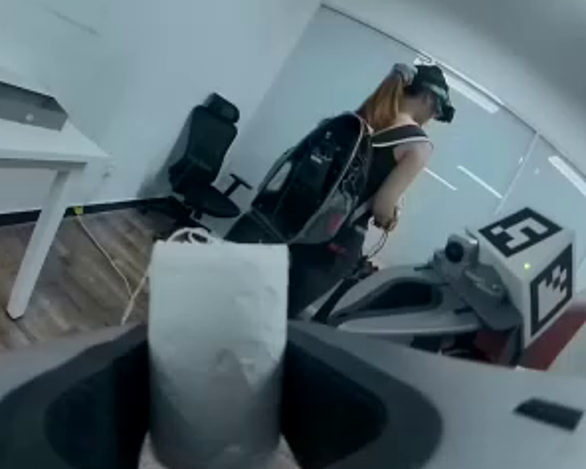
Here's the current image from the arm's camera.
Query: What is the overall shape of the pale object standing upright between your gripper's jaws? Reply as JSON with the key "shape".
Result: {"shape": "cylinder"}
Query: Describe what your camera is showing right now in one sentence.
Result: A tilted view of a room shows a person with a ponytail, a headset and a large backpack, near an office chair, a table and a device with black-and-white markers, with a white roll-like object in the foreground.
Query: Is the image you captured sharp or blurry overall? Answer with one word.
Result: Blurry
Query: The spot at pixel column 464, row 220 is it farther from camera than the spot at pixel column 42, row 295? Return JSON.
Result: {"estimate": true}
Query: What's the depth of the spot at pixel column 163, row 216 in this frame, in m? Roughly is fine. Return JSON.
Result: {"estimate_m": 2.2}
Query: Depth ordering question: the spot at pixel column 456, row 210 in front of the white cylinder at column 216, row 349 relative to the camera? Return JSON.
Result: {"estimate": false}
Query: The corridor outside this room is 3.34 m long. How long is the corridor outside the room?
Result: 3.34 m long
